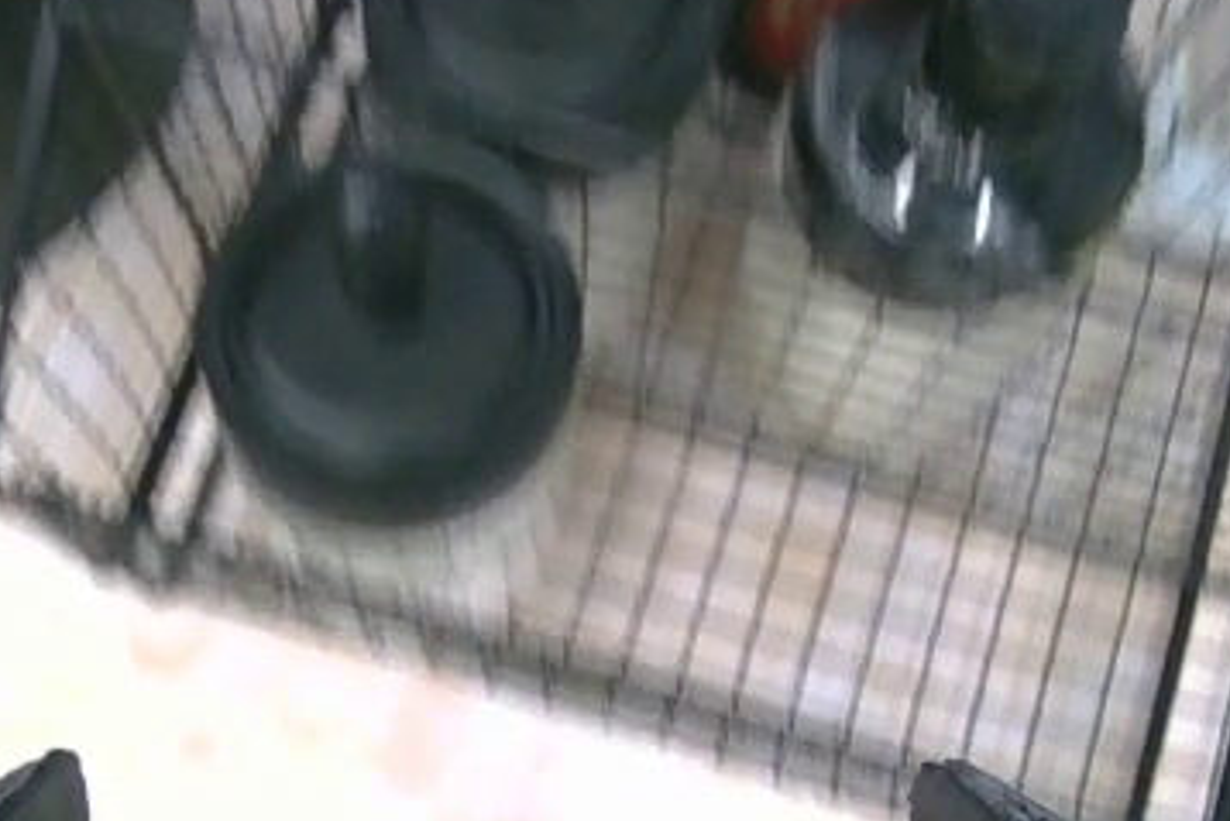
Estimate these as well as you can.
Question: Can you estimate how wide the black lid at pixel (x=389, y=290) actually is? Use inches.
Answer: 2.3 in

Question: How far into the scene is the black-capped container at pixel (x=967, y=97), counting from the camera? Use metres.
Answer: 0.224 m

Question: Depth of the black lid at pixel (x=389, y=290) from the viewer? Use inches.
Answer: 9.0 in

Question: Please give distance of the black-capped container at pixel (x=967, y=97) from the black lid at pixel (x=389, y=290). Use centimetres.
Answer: 9.2 cm

